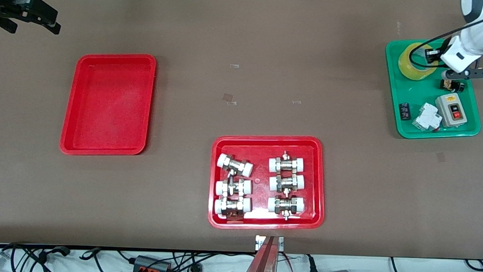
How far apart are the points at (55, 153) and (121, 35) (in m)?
0.437
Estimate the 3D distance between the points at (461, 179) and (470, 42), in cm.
45.1
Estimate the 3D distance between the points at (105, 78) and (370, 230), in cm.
97.1
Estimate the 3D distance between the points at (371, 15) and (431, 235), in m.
0.737
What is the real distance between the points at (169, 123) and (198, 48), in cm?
27.5
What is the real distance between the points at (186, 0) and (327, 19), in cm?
52.1
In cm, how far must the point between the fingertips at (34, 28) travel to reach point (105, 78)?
46.2
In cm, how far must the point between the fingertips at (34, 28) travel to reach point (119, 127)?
46.3
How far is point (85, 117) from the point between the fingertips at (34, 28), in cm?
47.1
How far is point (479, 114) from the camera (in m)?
1.071
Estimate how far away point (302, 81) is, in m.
1.132
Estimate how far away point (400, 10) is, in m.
1.211
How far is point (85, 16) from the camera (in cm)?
121.6
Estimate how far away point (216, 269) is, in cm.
95.4
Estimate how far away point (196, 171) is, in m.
1.033
